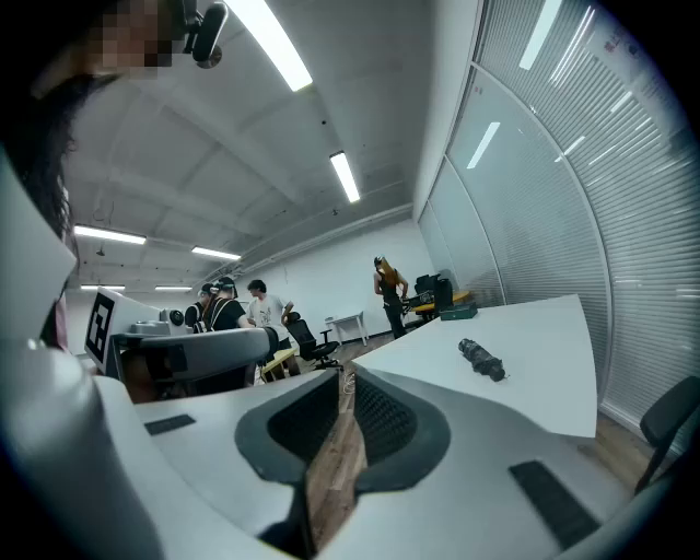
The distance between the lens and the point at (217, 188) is 7.3ft.
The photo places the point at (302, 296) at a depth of 12.9ft.
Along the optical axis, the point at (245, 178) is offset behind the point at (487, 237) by 3.3ft.
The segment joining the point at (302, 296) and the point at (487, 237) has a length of 12.1ft.
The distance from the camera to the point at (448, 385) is 1.4ft.
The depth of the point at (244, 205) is 9.5ft.
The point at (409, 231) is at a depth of 11.7ft.
